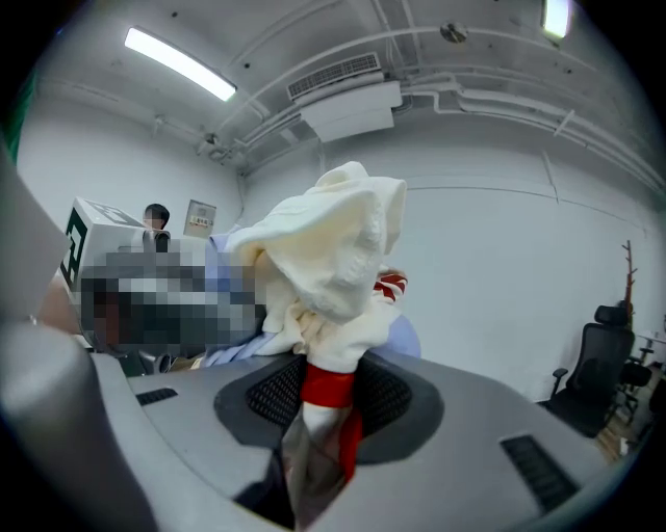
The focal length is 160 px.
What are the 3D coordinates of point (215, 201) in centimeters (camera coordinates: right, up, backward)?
(-189.8, 111.4, -210.6)

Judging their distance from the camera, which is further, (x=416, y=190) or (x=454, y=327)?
(x=416, y=190)

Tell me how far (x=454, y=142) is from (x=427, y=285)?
5.026 feet

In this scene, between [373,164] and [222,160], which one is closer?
[373,164]

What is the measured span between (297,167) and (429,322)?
245.5 centimetres

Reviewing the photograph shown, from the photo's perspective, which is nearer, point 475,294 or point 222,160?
point 475,294

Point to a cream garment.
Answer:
(333,260)

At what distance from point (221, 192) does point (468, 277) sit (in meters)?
3.459

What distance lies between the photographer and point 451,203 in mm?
1159

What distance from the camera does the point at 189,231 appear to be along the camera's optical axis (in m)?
1.816

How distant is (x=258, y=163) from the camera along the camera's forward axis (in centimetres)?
219.7

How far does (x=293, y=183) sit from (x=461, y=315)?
2.435 meters

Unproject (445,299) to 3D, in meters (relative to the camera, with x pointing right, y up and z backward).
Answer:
(0.955, -0.259, -1.137)

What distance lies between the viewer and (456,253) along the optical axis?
1.126 m

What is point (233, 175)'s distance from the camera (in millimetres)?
2281

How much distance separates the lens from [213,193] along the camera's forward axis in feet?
6.725

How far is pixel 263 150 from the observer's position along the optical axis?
6.898 ft

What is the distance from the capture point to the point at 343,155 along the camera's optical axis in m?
1.682
